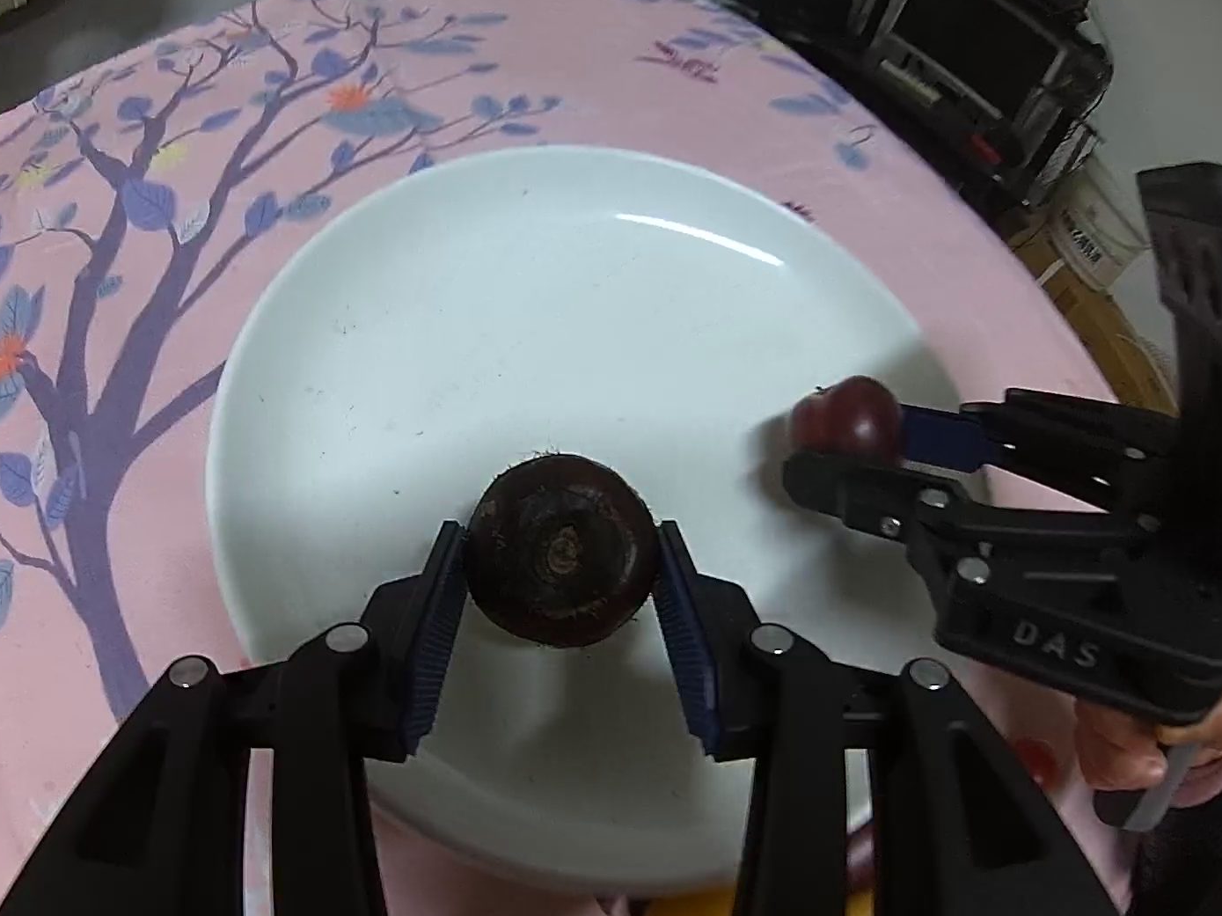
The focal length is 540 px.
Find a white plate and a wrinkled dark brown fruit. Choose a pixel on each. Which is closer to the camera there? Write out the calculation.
White plate: pixel (640, 315), depth ≈ 20.3 cm
Wrinkled dark brown fruit: pixel (562, 541), depth ≈ 11.3 cm
Comparison: 11.3 < 20.3
Closer to the camera: wrinkled dark brown fruit
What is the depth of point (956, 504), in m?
0.097
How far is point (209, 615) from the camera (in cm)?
12.4
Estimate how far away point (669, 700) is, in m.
0.130
